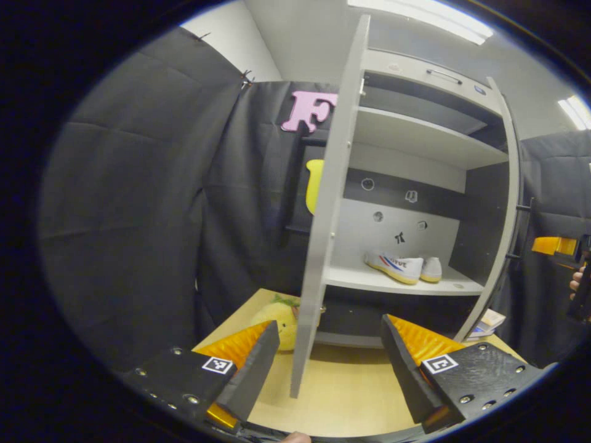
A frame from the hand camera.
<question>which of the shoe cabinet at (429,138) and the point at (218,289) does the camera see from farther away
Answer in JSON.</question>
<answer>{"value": "point at (218,289)"}</answer>
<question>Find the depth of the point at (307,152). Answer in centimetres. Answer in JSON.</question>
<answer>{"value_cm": 95.5}</answer>
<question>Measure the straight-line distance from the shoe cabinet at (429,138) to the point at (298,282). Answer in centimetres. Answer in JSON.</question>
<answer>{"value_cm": 95.8}</answer>
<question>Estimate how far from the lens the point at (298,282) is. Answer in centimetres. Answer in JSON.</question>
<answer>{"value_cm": 101.9}</answer>
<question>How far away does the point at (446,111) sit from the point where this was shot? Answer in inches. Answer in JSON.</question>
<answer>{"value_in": 16.7}</answer>
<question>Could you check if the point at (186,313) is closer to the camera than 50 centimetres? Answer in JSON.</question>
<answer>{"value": false}</answer>
